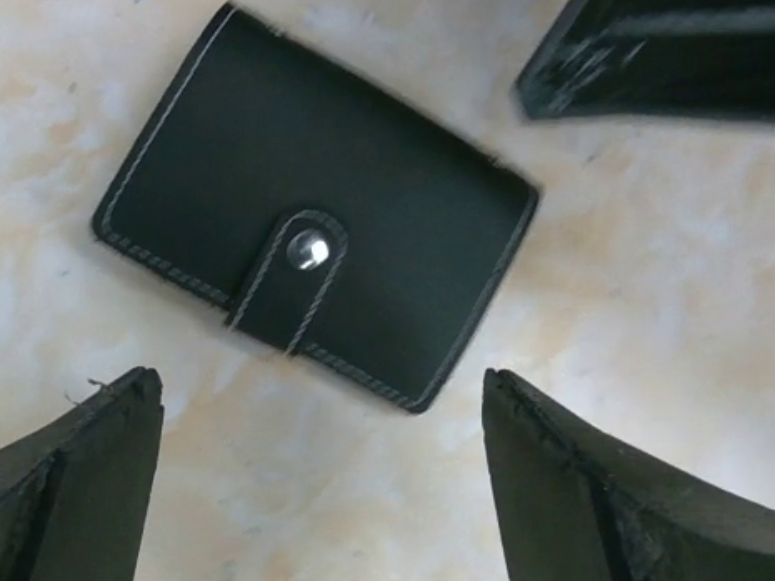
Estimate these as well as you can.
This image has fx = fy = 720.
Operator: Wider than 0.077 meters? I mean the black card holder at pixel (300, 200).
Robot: yes
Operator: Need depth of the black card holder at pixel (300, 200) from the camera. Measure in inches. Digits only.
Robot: 7.5
